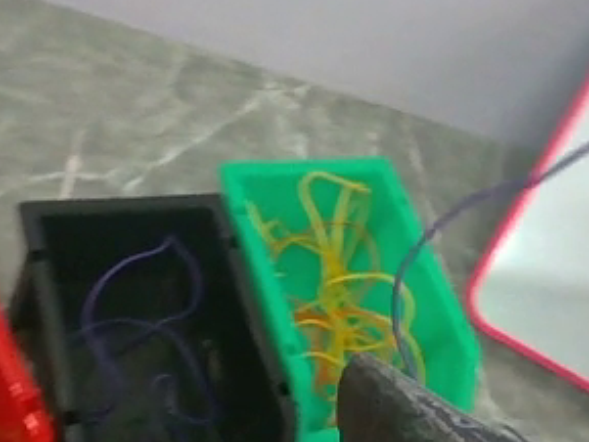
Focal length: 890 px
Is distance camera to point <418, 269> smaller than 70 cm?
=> Yes.
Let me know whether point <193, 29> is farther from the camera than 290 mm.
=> Yes.
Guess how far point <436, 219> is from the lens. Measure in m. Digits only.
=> 0.692
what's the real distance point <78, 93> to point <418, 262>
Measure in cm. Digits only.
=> 26.2
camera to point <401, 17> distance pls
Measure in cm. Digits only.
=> 68.6
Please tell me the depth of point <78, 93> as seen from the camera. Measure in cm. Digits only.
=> 61.7
